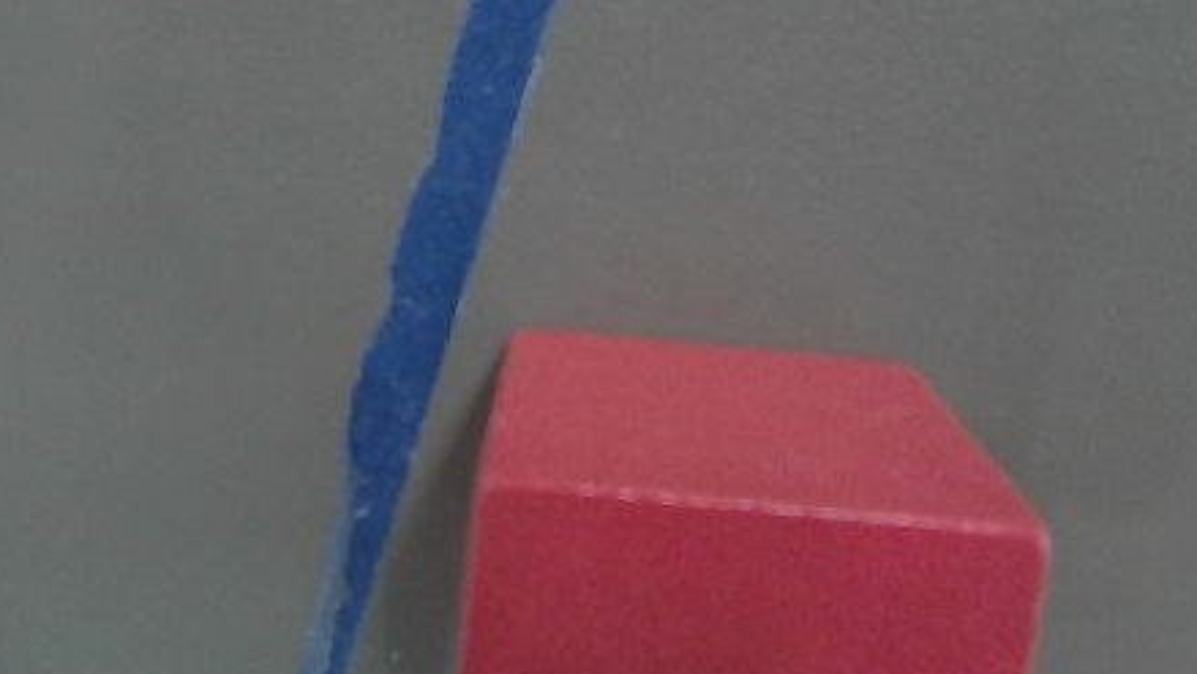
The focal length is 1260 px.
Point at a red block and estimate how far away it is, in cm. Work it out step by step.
Position in the image: (756, 577)
Opposite edges: (471, 575), (1037, 618)
Size in the image = √((1037 − 471)² + (618 − 575)²) = 568 px
Actual size ≈ 5.2 cm
Depth = focal length × actual size / size in the image = 1260 × 5.2 / 568 = 11.5 cm
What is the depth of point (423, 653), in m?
0.171
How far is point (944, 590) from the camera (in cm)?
11.6
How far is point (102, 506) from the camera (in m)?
0.168
